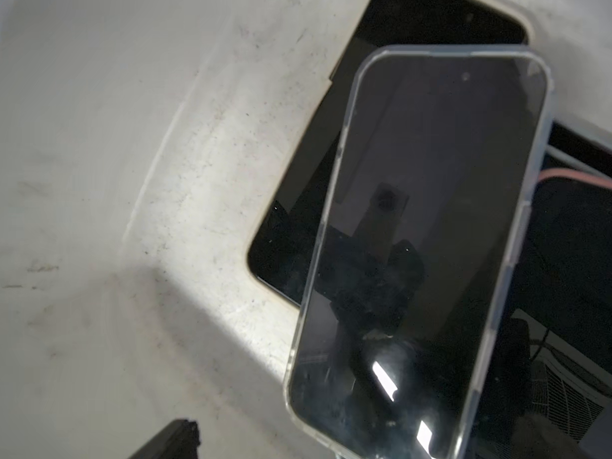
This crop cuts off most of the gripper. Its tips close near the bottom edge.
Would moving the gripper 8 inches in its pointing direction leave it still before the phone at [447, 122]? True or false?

false

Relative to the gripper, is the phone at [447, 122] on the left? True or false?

false

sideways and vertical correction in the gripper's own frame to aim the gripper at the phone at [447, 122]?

1.5 inches to the right and 2.7 inches up

